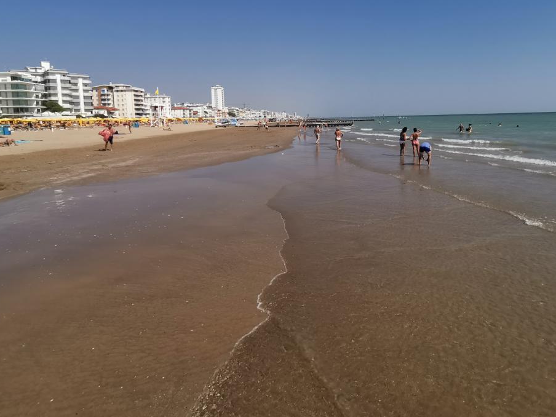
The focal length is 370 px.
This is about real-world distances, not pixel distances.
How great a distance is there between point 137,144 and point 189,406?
33.3 metres

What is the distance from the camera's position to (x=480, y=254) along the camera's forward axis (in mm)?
6237

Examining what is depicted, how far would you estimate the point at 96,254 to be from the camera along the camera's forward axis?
637cm

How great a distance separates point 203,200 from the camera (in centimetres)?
1064

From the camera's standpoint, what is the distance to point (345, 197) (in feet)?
35.9

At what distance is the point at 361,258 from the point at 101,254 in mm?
4361

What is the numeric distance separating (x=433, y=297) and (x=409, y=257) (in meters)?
1.48

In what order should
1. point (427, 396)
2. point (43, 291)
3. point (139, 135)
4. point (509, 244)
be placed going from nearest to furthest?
point (427, 396)
point (43, 291)
point (509, 244)
point (139, 135)

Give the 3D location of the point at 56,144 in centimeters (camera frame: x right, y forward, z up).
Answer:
(-1752, 3028, 507)

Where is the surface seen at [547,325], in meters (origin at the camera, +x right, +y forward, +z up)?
(3.00, 4.05, -1.30)

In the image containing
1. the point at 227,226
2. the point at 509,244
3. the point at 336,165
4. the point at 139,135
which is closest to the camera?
the point at 509,244

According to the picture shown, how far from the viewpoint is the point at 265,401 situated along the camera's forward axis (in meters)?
3.02

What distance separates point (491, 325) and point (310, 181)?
10.6m

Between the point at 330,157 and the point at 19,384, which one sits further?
the point at 330,157

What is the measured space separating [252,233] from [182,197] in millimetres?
4127

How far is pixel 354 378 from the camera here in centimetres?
325

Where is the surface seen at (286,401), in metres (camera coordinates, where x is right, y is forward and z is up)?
(0.07, 3.01, -1.55)

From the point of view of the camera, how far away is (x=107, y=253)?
6450mm

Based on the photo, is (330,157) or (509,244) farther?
(330,157)

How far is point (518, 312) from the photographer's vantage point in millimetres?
4345

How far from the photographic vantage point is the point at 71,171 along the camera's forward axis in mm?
16440

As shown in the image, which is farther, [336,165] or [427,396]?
[336,165]

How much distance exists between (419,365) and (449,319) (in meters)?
1.02
